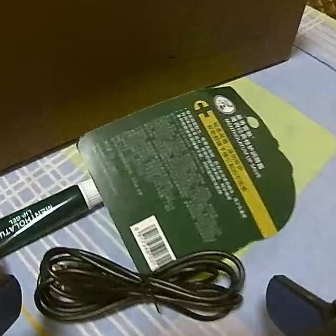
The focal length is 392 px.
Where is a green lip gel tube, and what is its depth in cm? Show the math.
Location: (30, 220)
Edge pixels: (29, 205), (43, 236)
Span in pixels = √((43 - 29)² + (236 - 205)²) = 34 px
Actual span ≈ 1.8 cm
Depth = focal length · actual span / span in pixels = 392 · 1.8 / 34 = 20.8 cm
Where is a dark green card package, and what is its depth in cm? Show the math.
Location: (195, 182)
Edge pixels: (162, 102), (227, 252)
Span in pixels = √((227 - 162)² + (252 - 102)²) = 163 px
Actual span ≈ 8.6 cm
Depth = focal length · actual span / span in pixels = 392 · 8.6 / 163 = 20.7 cm
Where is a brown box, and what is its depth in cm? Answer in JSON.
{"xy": [46, 61], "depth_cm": 18.1}
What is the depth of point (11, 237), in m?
0.194
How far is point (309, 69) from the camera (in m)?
0.292
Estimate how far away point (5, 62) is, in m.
0.169
